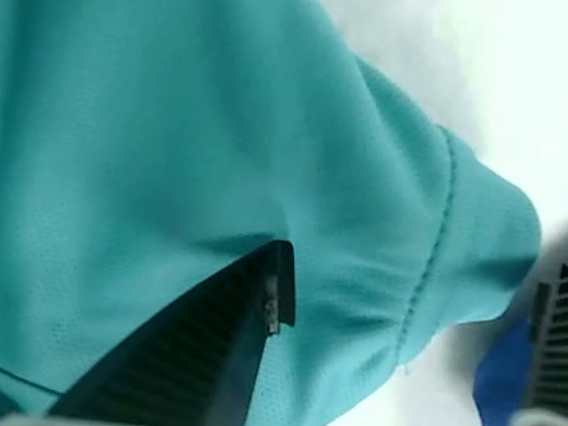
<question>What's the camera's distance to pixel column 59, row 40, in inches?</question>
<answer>~4.6 in</answer>
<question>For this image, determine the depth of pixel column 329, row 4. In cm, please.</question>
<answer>~12.5 cm</answer>
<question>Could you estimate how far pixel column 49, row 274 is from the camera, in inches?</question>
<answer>~5.4 in</answer>
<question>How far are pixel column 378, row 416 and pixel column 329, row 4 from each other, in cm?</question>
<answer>~10.9 cm</answer>
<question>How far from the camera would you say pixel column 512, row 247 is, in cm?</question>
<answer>~12.7 cm</answer>
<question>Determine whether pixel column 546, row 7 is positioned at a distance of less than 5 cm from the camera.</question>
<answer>Nope</answer>
